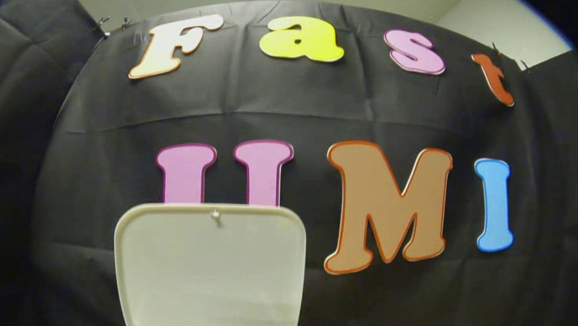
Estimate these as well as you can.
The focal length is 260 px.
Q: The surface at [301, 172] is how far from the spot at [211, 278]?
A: 349 millimetres
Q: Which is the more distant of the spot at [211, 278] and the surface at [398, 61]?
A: The surface at [398, 61]
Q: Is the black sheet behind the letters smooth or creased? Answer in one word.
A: Creased
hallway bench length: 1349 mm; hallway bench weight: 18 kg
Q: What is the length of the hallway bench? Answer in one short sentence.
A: The hallway bench is 1349 mm long.
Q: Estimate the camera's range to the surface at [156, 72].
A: 607 millimetres
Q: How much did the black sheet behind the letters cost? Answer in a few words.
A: Can't tell from the photo.
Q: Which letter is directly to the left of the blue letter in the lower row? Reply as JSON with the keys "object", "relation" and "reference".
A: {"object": "brown letter M", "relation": "left of", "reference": "blue letter I"}
